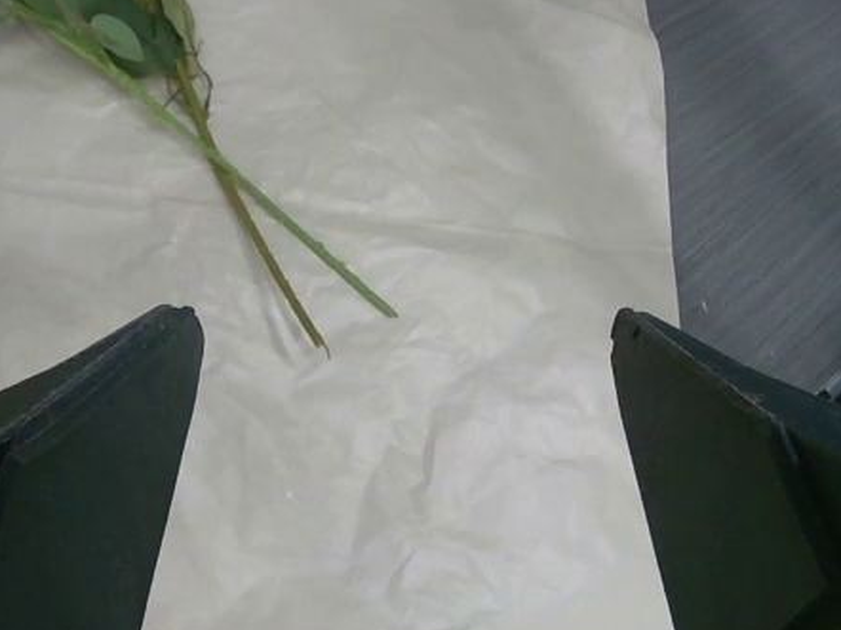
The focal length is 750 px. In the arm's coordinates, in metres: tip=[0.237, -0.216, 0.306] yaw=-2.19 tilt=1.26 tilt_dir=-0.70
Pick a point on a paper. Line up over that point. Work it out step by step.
Paper: at (410, 507)
Where the gripper would land: (273, 446)
Error right in the picture ≈ 0.078 m
Error up in the picture ≈ -0.032 m
Picture right, in the arm's axes = (cos(yaw), sin(yaw)) = (cos(-2.19), sin(-2.19)) = (-0.580, -0.814)
Picture up, in the arm's axes = (-sin(yaw), cos(yaw)) = (0.814, -0.580)
Move = error right × picture right + error up × picture up = 0.078 × (-0.580, -0.814) + (-0.032) × (0.814, -0.580) = (-0.071, -0.045) m
New position = tip + move = (0.237, -0.216) + (-0.071, -0.045) = (0.166, -0.261) m
Length of the move = √((-0.071)² + (-0.045)²) = 0.084 m
Already lined up (within 0.02 m)? 0.084 ≥ 0.02, so no
